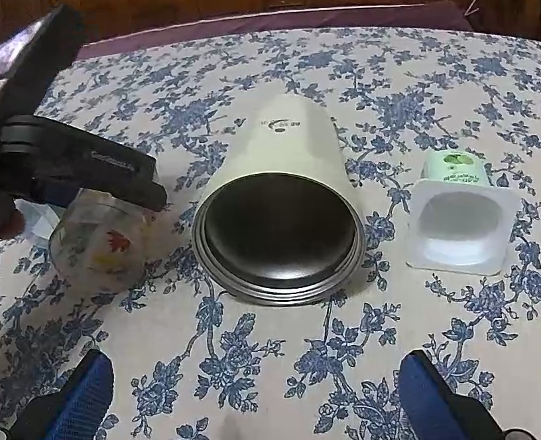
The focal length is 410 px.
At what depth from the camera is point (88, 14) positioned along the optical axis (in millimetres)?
1350

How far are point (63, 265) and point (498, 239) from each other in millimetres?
279

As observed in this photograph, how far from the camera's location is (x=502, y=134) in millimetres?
336

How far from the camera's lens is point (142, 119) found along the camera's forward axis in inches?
18.03

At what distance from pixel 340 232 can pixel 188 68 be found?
16.86 inches

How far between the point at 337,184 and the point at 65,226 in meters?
0.17

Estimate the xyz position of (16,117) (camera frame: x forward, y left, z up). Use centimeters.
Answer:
(16.1, 11.8, 5.0)

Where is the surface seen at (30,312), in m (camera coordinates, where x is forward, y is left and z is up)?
(0.262, 0.179, -0.067)

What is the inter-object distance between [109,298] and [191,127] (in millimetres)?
219

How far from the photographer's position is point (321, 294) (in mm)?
231

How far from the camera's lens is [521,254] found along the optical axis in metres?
0.23

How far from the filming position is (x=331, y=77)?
18.11 inches

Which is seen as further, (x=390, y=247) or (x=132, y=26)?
(x=132, y=26)

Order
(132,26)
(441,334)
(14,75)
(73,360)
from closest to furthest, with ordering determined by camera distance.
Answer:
(14,75), (441,334), (73,360), (132,26)

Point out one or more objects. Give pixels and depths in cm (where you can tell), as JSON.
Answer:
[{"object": "small white yogurt cup", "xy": [461, 226], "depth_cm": 22.3}, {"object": "cream steel tumbler", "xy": [282, 226], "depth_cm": 24.4}, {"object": "glass cup", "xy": [99, 243]}]

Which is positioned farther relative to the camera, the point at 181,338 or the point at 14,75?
the point at 181,338

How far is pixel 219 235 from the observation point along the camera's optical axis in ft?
0.74

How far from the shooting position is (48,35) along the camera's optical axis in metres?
0.18
